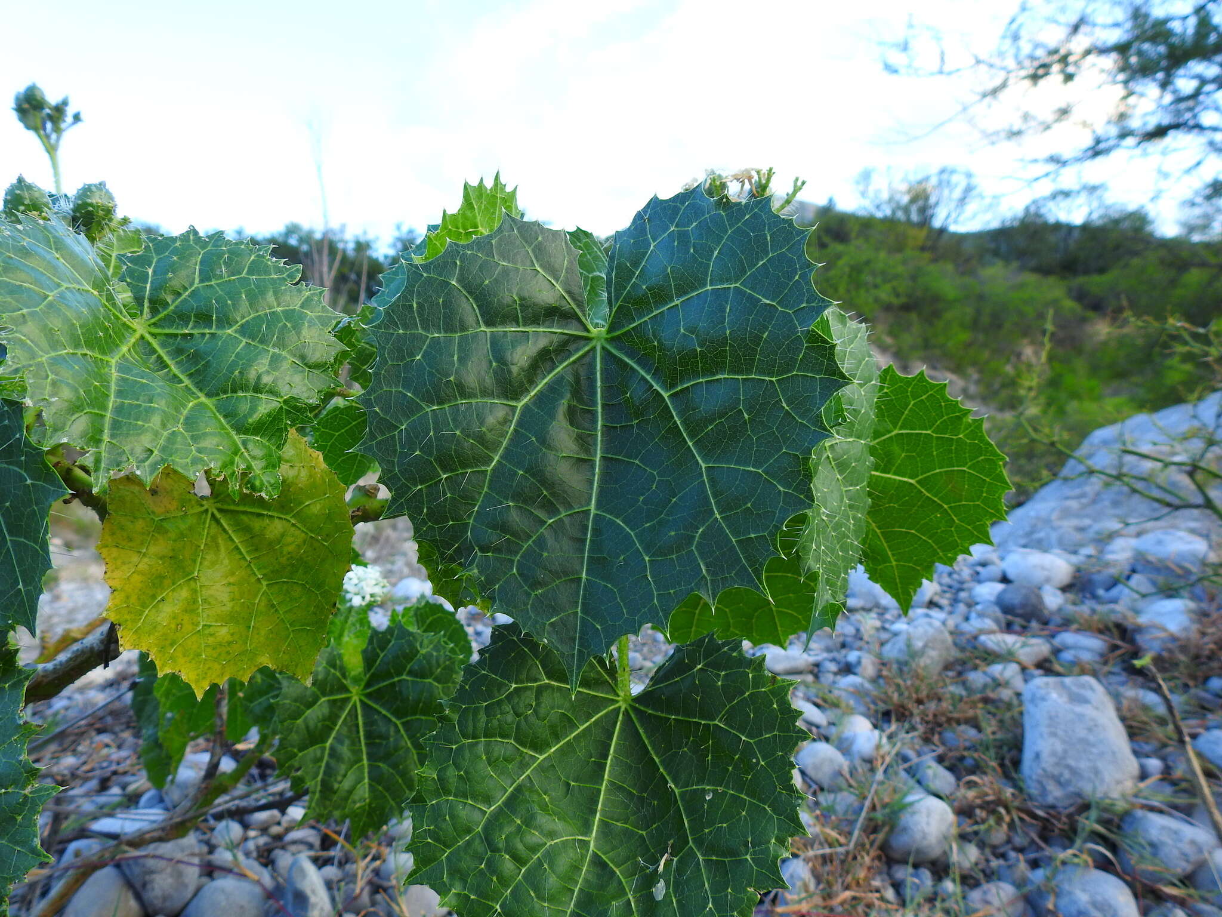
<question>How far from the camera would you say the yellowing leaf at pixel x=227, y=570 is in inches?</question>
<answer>15.1 inches.</answer>
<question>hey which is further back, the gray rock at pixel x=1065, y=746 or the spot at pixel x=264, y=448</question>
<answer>The gray rock at pixel x=1065, y=746.</answer>
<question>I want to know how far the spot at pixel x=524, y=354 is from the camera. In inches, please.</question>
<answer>12.9 inches.</answer>
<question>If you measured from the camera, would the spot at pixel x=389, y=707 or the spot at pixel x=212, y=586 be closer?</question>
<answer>The spot at pixel x=212, y=586.</answer>
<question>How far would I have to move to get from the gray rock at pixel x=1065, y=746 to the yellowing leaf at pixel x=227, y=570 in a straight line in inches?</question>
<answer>46.9 inches.</answer>
